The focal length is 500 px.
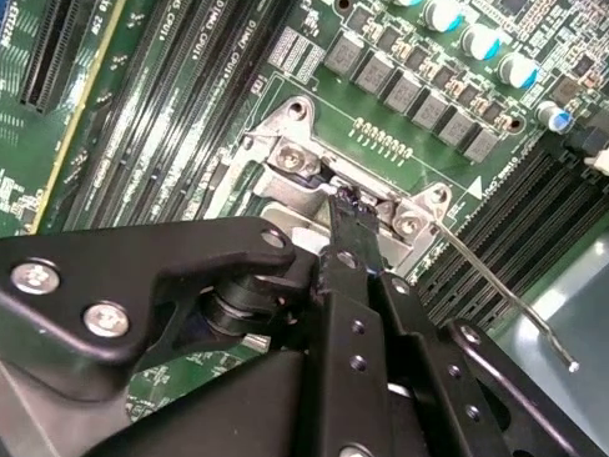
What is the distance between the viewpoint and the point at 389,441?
0.226ft

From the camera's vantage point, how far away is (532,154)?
161 millimetres

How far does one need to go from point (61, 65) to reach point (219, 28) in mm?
45

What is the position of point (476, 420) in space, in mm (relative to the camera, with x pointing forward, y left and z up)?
(83, -30, -33)

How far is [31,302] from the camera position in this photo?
2.55 inches

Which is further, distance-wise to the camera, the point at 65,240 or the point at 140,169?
the point at 140,169

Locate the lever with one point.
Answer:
(493, 279)

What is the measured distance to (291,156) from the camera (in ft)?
0.511

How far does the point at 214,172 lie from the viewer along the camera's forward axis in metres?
0.162

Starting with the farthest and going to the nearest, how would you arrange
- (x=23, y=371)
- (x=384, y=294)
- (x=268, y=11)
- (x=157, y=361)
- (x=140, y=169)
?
(x=140, y=169) > (x=268, y=11) > (x=384, y=294) > (x=157, y=361) > (x=23, y=371)

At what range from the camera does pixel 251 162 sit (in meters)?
0.161

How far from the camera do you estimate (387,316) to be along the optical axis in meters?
0.112

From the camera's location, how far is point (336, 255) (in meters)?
0.122

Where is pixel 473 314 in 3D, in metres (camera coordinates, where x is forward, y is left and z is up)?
(0.193, -0.067, -0.034)

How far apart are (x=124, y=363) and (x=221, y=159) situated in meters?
0.102

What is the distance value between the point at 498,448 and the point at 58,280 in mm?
73

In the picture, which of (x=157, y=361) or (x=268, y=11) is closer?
(x=157, y=361)
